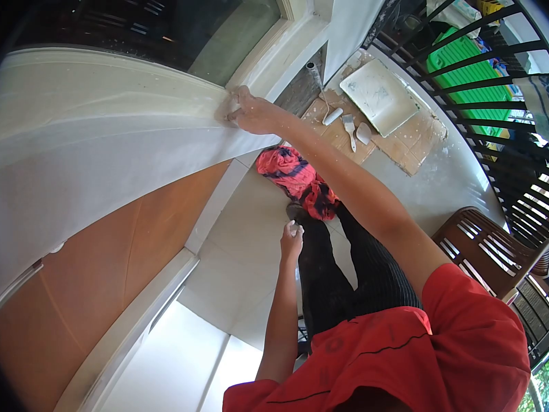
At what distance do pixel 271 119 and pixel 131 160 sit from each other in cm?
19.8

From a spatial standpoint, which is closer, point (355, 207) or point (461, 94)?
point (355, 207)

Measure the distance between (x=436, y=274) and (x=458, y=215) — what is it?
127.4cm

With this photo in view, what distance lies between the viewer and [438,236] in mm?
1038

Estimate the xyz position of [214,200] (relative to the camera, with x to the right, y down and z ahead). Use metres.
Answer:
(-0.355, -0.032, 1.210)

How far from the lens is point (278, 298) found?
1.466 ft

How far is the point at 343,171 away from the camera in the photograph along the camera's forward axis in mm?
278

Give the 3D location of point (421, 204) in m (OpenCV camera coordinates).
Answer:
(0.868, -0.018, 1.029)

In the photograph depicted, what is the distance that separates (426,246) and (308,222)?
2.899ft

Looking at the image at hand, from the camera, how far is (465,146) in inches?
32.24

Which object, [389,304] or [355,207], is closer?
[355,207]

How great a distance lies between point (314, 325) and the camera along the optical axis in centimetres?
49.1

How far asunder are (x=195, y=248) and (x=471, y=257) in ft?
5.56

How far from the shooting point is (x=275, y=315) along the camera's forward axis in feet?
1.33

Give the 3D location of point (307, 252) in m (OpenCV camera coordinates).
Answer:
(0.134, 0.187, 0.833)

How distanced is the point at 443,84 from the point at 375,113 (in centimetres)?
46.9

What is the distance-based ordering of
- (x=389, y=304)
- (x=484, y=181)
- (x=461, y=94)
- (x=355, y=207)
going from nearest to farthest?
(x=355, y=207)
(x=389, y=304)
(x=461, y=94)
(x=484, y=181)

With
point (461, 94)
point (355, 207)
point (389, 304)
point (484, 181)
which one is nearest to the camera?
point (355, 207)

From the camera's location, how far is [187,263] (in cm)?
131.6

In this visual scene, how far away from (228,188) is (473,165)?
1594 millimetres

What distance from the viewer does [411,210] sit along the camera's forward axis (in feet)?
3.50

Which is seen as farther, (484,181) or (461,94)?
(484,181)

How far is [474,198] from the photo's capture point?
946mm
